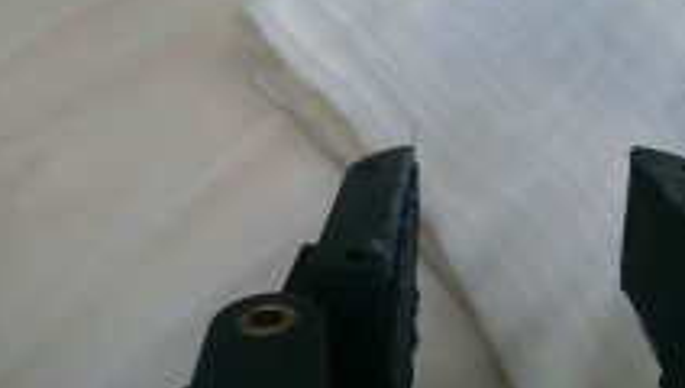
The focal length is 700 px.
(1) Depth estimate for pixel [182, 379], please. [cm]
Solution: 15.5 cm
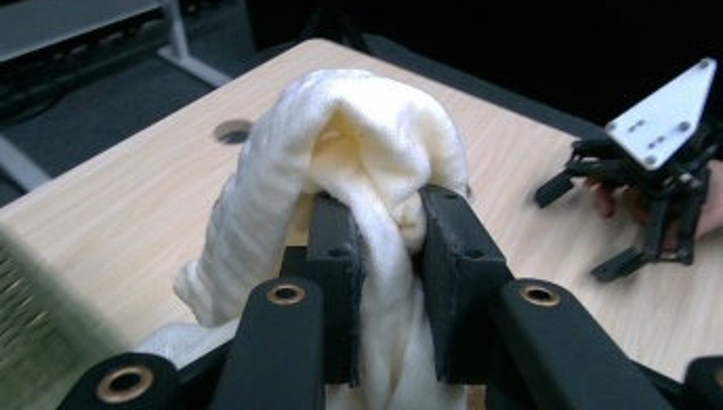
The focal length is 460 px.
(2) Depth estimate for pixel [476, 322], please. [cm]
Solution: 8.1 cm
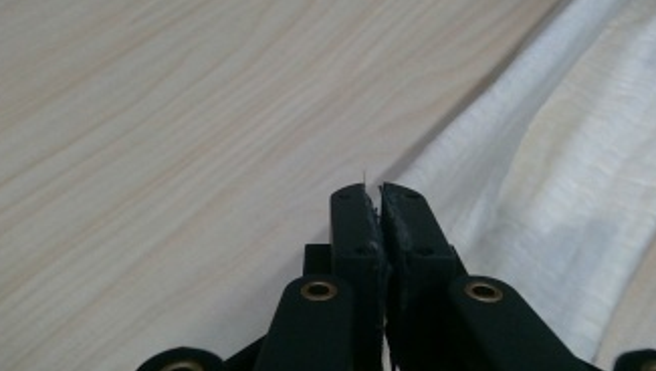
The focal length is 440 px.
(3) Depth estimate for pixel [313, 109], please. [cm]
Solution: 22.3 cm
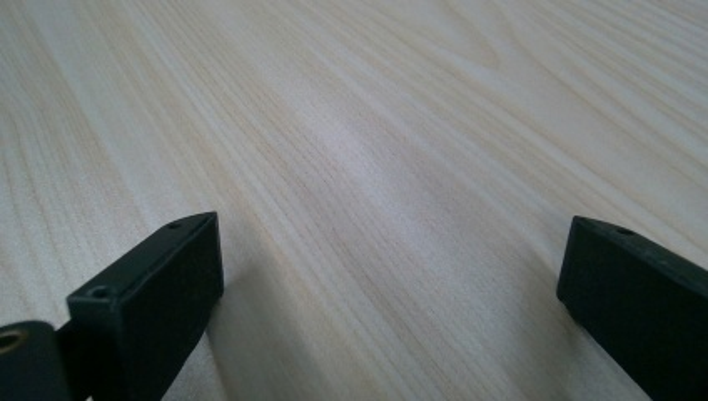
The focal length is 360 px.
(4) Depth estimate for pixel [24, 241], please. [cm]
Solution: 10.6 cm
